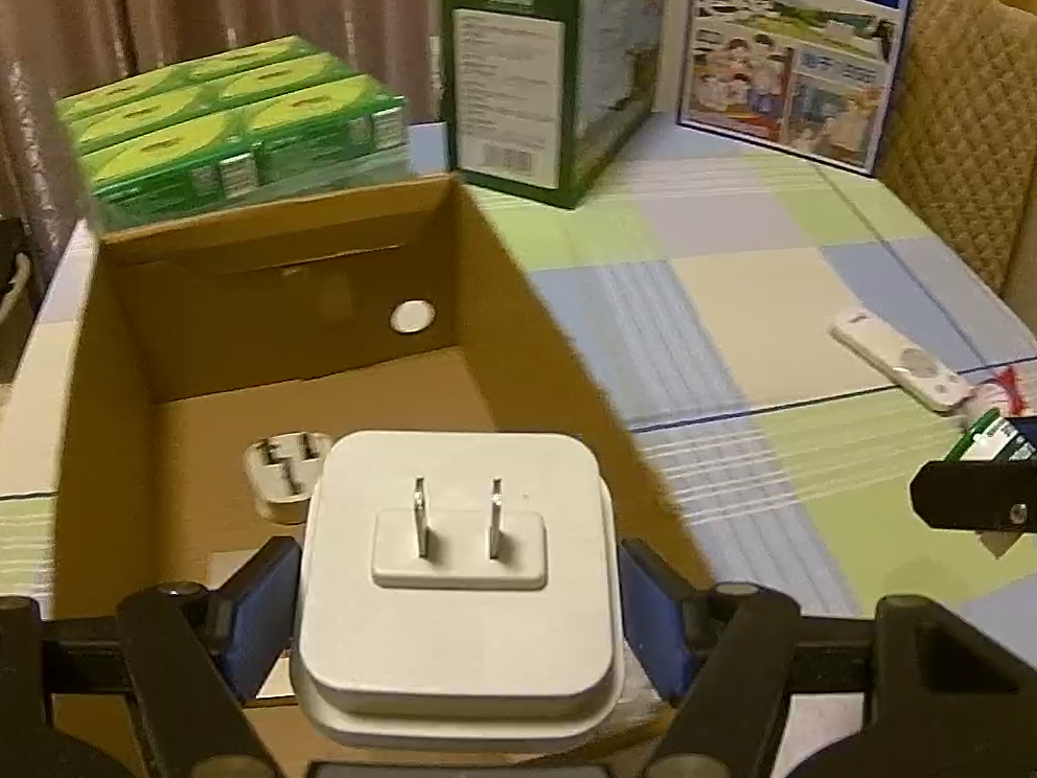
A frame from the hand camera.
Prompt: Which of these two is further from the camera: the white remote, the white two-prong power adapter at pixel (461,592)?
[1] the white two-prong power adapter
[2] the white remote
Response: [2]

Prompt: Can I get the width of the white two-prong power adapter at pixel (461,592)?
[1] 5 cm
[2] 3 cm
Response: [1]

